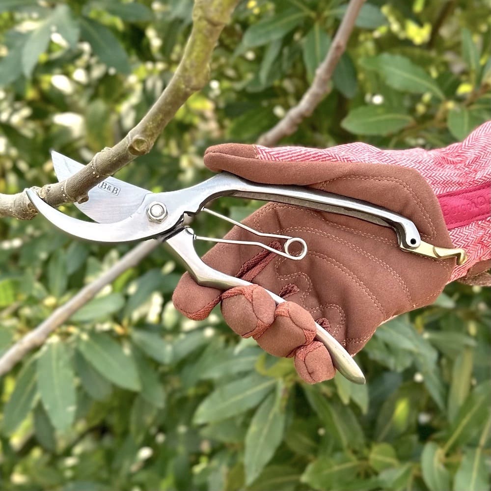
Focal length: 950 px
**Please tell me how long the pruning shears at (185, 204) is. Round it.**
I make the pruning shears at (185, 204) about 21cm.

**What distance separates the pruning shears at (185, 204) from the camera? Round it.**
45cm or so.

